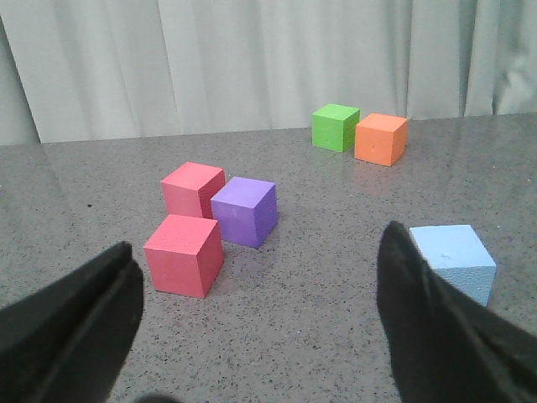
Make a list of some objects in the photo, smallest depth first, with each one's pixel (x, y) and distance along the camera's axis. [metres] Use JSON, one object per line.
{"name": "light blue cube", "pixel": [456, 253], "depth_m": 0.382}
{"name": "pinkish red cube", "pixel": [185, 254], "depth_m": 0.411}
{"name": "purple cube", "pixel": [246, 211], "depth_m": 0.477}
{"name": "pinkish red cube", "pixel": [189, 190], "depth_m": 0.520}
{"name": "orange cube", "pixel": [380, 138], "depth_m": 0.634}
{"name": "green cube", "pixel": [333, 125], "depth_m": 0.689}

